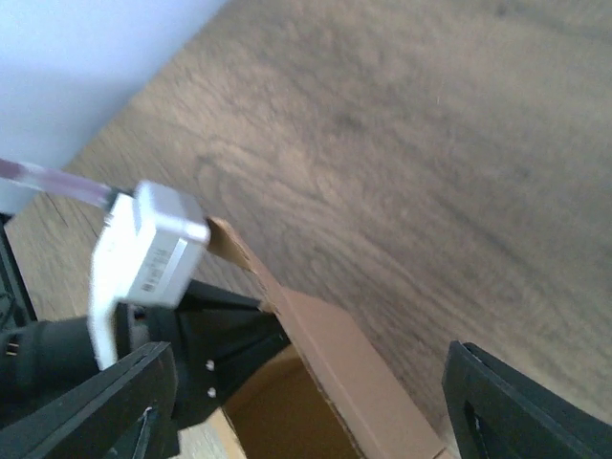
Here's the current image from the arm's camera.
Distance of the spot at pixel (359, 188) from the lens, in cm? 36.3 centimeters.
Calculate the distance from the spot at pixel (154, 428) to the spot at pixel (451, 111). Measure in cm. 36.1 centimeters.
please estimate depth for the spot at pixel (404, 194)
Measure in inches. 13.5 inches.
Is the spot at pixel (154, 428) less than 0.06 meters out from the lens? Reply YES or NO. NO.
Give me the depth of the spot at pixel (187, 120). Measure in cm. 50.0 centimeters.
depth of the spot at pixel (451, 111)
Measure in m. 0.358 meters.
